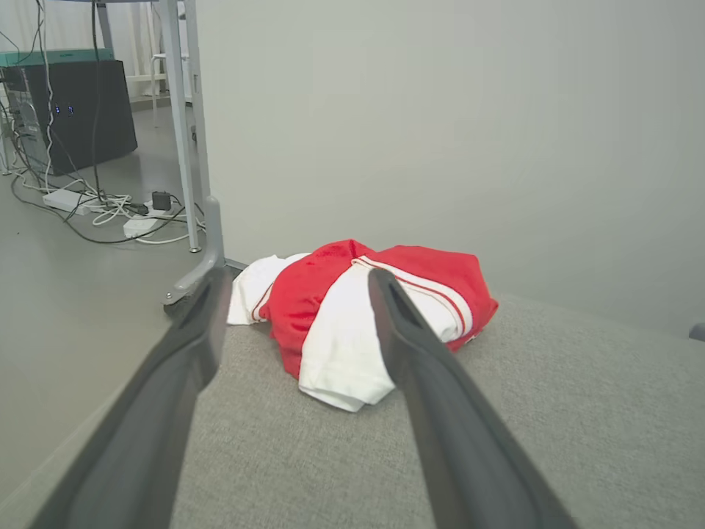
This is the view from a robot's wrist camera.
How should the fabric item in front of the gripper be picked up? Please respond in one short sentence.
The gripper should pinch a raised fold of the fabric and lift it gently.
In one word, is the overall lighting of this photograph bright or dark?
Bright
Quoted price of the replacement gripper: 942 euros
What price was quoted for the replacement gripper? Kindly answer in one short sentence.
The quoted price was 942 euros.
Compute the depth of the point near [71, 110] in camera coordinates. (in inches)
50 inches
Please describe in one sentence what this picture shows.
Two dark gripper fingers extend toward a crumpled red and white garment on a grey textured surface beside a pale panel, with a dark box-shaped device and tangled cables on the floor in the background.
